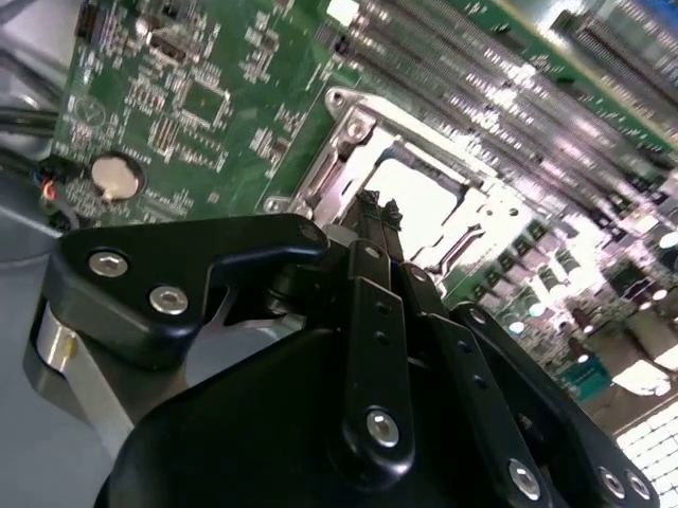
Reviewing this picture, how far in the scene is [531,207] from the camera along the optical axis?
0.621 ft

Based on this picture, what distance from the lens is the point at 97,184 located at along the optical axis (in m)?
0.18

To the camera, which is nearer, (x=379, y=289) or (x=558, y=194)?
(x=379, y=289)

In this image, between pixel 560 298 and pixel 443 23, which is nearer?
pixel 443 23

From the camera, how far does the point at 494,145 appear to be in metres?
0.17

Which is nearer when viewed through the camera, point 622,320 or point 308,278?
point 308,278

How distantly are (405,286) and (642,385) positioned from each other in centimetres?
17.1

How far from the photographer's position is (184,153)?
182mm

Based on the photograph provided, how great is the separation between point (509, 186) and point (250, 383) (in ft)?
0.50

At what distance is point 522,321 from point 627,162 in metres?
0.09

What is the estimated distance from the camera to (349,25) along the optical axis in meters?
0.14

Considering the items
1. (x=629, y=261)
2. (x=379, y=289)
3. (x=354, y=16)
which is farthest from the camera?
(x=629, y=261)

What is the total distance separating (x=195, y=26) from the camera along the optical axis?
0.507 ft

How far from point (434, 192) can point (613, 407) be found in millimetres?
161

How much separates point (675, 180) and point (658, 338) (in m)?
0.08

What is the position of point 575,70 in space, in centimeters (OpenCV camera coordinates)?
(7.5, -5.7, 13.1)

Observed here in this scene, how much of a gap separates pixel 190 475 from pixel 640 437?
9.47 inches

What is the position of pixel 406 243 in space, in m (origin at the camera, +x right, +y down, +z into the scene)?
(0.032, -0.004, 0.193)

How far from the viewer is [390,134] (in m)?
0.17

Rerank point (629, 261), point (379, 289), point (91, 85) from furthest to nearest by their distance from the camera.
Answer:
1. point (629, 261)
2. point (91, 85)
3. point (379, 289)

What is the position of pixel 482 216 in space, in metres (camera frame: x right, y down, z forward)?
(0.064, -0.016, 0.186)

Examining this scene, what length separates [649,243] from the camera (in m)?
0.20

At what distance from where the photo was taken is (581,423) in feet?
0.29
